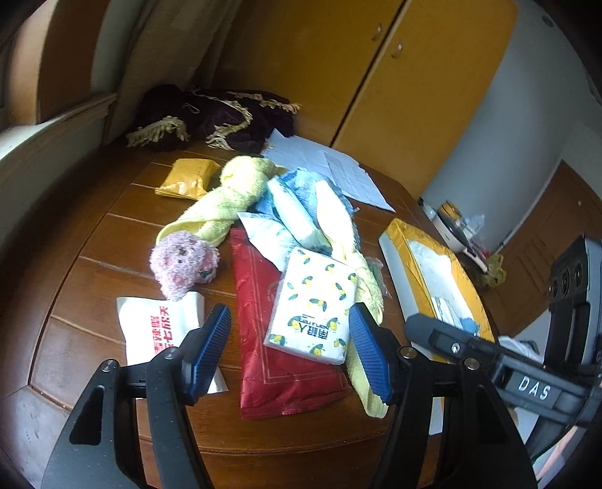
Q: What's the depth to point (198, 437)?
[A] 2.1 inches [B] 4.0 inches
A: B
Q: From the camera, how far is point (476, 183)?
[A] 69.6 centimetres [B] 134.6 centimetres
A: B
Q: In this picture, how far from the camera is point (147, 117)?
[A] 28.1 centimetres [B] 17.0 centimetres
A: A
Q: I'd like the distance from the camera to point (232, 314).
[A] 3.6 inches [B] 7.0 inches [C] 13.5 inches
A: B
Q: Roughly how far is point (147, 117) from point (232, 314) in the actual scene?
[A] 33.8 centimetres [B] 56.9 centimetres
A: A
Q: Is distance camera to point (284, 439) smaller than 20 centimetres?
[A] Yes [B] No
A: A
